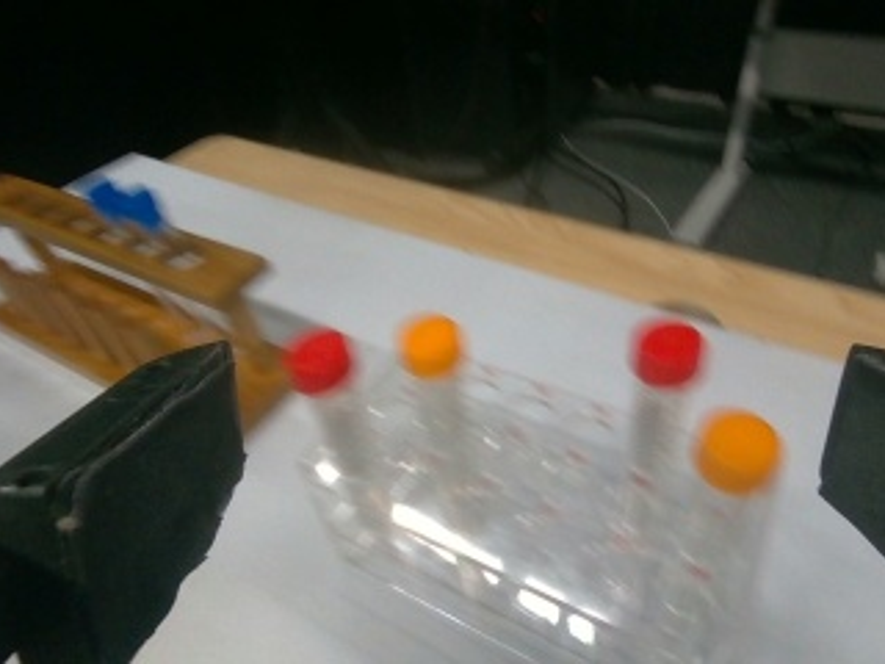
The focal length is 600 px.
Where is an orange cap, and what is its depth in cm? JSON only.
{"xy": [739, 449], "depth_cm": 15.4}
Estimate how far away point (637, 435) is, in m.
0.201
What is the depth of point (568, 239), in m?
0.472
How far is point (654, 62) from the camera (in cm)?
200.4
